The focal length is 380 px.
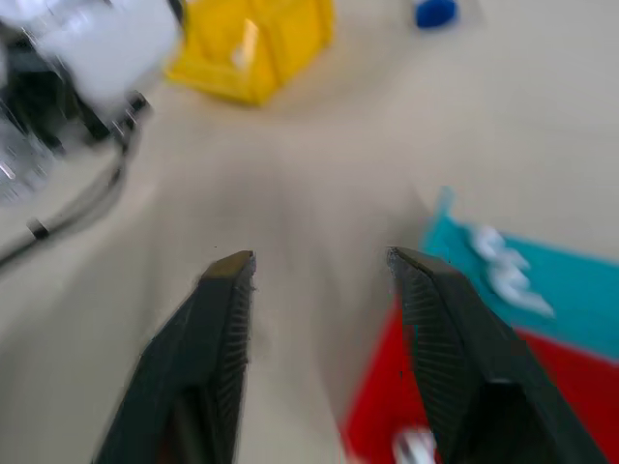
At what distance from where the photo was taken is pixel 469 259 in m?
0.22

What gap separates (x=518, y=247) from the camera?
216 millimetres

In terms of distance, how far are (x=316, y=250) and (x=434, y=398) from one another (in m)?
0.18

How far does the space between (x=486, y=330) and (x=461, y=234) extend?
0.565 feet

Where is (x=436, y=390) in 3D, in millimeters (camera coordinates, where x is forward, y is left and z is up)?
(70, -24, -29)

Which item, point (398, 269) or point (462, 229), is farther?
point (462, 229)

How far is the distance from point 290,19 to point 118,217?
246 mm

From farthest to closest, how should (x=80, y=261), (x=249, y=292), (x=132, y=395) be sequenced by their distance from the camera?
(x=80, y=261)
(x=249, y=292)
(x=132, y=395)

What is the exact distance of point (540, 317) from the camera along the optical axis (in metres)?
0.19

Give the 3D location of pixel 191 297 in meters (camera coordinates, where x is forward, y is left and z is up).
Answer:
(0.071, 0.021, -0.012)

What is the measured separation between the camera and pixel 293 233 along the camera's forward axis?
0.864ft

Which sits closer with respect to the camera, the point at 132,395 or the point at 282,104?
the point at 132,395

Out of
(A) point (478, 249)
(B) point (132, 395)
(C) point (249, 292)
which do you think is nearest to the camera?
(B) point (132, 395)

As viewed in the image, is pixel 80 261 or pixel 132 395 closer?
pixel 132 395

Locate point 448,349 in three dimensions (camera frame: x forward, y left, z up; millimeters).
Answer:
(65, -24, -20)

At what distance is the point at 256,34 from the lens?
1.110ft

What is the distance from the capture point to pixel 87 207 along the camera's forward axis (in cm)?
32.2

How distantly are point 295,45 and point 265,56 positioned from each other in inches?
1.92

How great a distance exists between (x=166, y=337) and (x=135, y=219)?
0.27 m

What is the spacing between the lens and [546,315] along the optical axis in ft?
0.62

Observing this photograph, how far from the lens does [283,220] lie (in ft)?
0.89

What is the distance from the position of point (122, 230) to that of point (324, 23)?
0.30 m

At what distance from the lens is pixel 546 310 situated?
19.0cm
